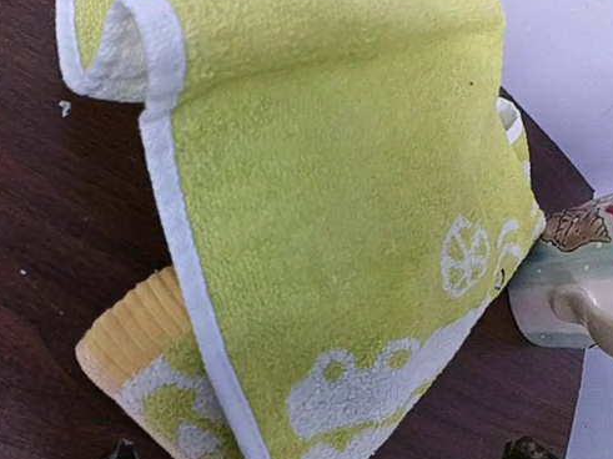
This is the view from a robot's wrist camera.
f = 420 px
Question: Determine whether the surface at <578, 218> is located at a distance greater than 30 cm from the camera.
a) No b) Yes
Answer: a) No

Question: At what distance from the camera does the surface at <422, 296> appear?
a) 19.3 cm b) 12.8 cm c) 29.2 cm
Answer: b) 12.8 cm

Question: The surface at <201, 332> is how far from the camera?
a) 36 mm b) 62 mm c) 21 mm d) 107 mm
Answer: d) 107 mm

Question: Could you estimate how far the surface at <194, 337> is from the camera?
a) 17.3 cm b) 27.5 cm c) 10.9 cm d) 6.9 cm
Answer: c) 10.9 cm

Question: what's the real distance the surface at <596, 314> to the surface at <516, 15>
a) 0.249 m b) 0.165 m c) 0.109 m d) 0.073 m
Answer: b) 0.165 m

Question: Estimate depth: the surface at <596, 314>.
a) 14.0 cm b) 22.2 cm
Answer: a) 14.0 cm

